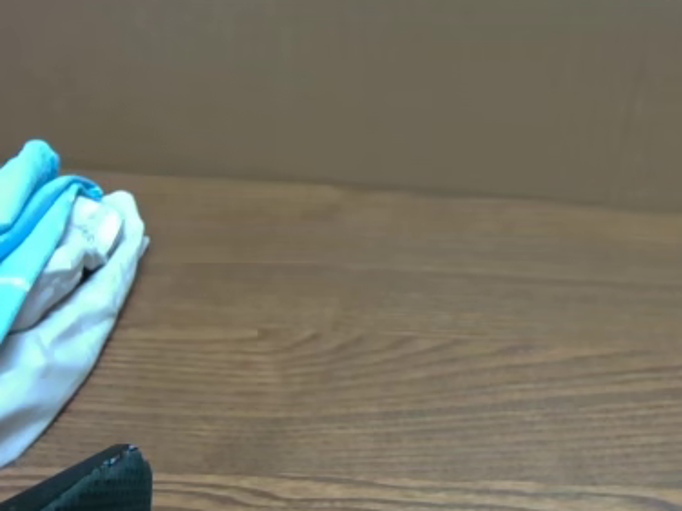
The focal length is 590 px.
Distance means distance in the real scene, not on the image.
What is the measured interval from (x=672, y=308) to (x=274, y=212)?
356 millimetres

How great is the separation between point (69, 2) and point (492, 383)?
0.495m

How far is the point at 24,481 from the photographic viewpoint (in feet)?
0.994

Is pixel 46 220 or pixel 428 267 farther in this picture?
pixel 428 267

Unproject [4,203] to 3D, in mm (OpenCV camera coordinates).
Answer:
(-192, -30, 375)

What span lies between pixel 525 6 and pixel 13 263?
0.441 m

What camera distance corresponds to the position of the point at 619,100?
1.776ft

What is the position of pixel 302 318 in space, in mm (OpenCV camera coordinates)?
(-25, 44, 419)

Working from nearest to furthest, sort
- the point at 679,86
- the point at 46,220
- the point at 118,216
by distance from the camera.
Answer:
the point at 46,220
the point at 118,216
the point at 679,86

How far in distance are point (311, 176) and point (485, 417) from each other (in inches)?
14.07

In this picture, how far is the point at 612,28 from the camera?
511 millimetres

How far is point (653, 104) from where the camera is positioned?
21.17 inches

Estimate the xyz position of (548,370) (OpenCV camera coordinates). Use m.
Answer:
(0.135, 0.075, 0.366)

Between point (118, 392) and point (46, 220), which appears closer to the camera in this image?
point (118, 392)

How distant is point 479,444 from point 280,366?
132 mm

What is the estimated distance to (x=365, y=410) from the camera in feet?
1.112

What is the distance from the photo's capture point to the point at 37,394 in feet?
1.051

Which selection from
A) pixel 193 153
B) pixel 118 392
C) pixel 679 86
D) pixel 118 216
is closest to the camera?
pixel 118 392

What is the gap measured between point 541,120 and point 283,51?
253 millimetres

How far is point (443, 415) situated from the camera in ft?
1.093

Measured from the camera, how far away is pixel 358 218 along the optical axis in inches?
21.94

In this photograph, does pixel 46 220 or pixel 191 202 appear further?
pixel 191 202

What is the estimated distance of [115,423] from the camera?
0.335 metres
